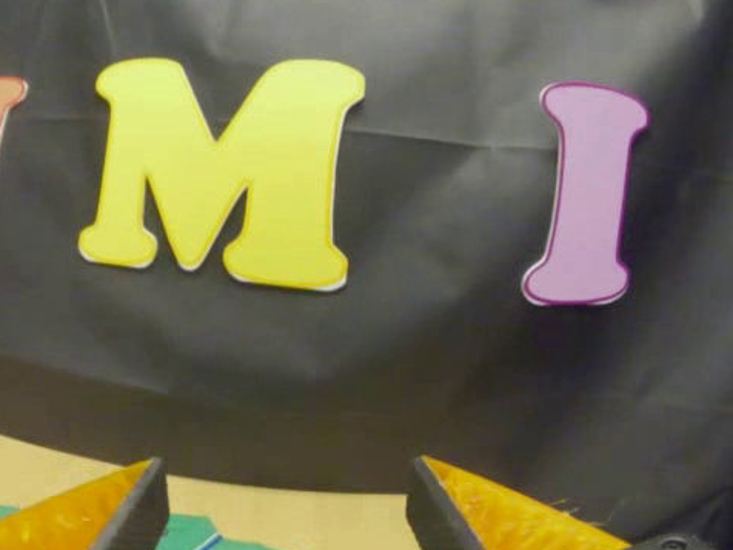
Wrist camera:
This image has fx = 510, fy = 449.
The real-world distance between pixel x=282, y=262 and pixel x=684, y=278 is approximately 54.8 cm.
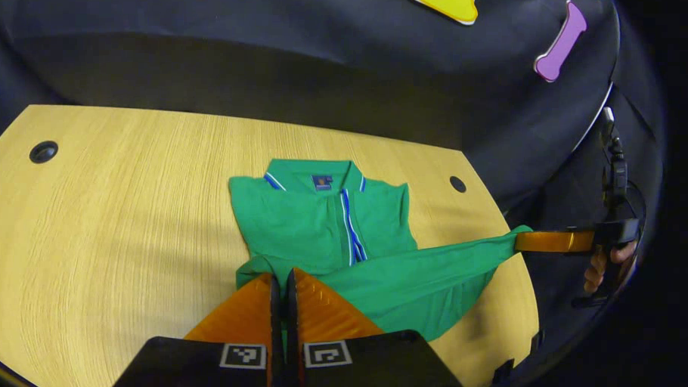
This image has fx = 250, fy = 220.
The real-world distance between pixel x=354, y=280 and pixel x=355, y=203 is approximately 10.3 cm.
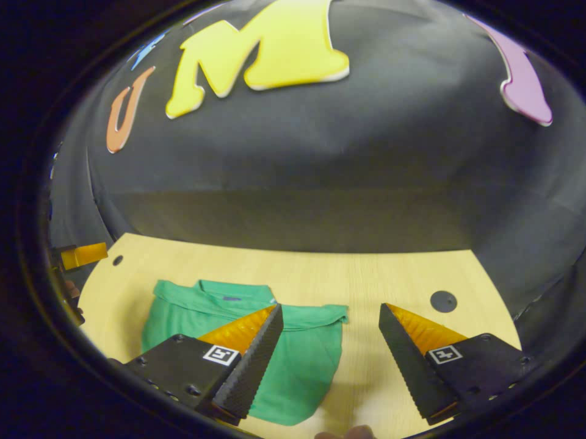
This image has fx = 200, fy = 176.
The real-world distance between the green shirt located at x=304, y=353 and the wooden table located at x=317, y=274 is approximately 17.1 cm.
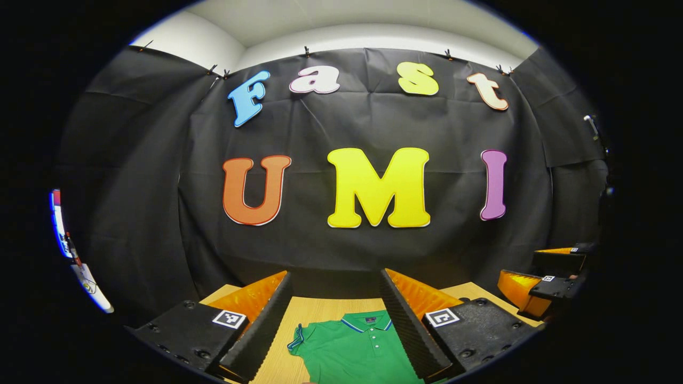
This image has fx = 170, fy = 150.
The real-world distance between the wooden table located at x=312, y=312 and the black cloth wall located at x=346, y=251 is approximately 26.9 cm.
